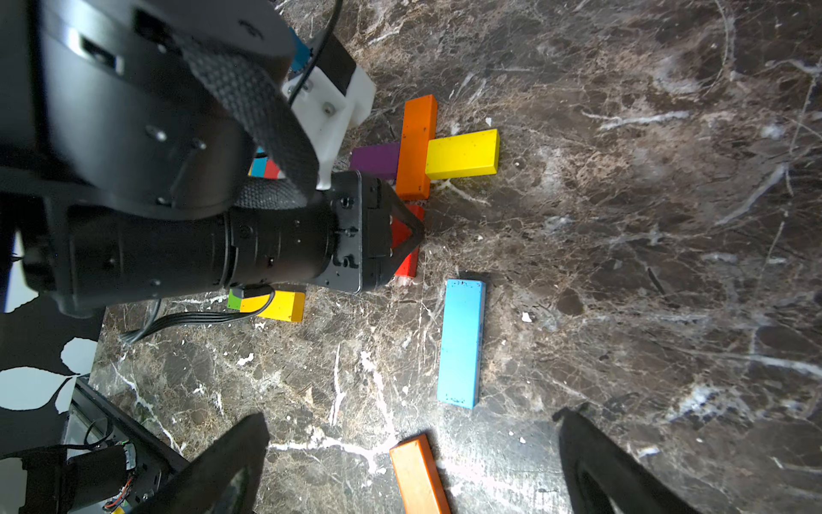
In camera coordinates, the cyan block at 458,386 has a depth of 21.3 cm.
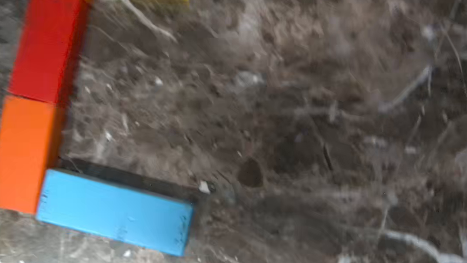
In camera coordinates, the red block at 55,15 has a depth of 17.1 cm.
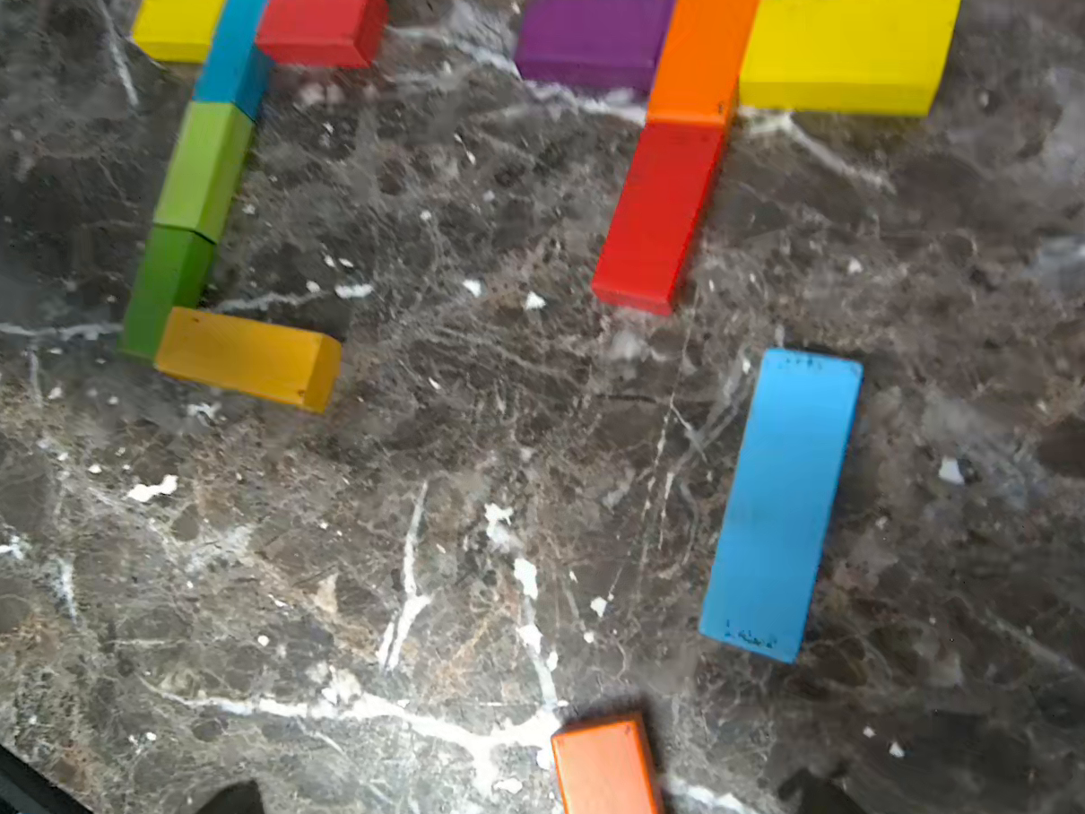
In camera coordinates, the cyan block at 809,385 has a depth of 18.6 cm.
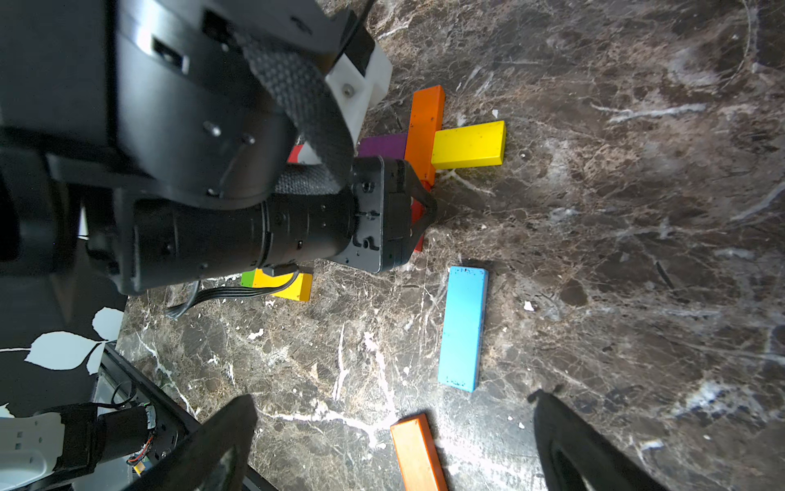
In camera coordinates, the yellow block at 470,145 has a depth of 23.5 cm.
